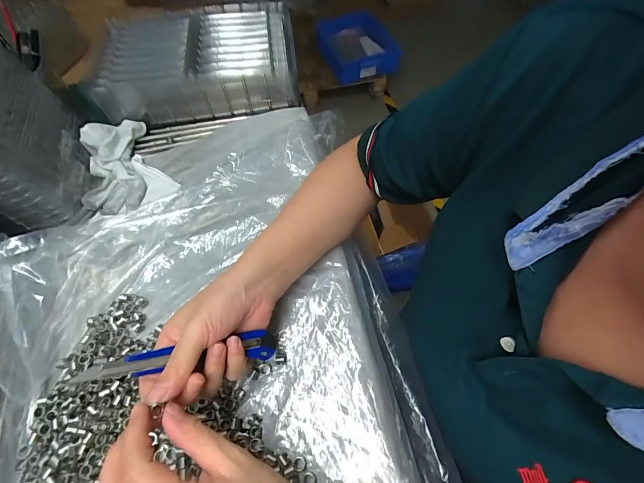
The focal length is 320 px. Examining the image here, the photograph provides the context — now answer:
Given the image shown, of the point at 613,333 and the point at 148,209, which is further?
the point at 148,209

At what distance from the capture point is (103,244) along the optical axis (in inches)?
14.64

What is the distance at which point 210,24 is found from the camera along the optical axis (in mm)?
498

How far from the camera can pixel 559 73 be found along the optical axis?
0.570ft

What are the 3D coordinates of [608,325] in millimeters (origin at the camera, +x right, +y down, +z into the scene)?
(150, 44, 166)

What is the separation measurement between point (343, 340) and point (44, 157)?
0.385 meters

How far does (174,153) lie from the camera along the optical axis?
0.441m

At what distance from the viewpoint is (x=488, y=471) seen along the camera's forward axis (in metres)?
0.239

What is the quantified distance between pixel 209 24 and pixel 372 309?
494 mm

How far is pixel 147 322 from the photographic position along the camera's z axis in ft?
1.130

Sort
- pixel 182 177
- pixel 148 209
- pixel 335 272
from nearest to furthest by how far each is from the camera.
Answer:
pixel 335 272 → pixel 148 209 → pixel 182 177

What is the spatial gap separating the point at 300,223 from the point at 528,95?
0.690 feet

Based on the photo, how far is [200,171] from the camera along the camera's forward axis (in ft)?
1.450

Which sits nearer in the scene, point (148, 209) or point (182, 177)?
point (148, 209)

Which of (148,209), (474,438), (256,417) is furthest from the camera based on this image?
(148,209)

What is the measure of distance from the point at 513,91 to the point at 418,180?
0.114 meters

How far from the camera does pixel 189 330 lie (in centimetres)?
23.9

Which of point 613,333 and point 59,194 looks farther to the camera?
point 59,194

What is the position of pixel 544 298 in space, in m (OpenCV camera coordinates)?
(0.127, 0.033, 0.182)

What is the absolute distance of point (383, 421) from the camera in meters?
0.282

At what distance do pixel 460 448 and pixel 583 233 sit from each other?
204mm

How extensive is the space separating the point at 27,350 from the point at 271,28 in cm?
51.7

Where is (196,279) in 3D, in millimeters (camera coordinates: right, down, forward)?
(-143, 43, 366)
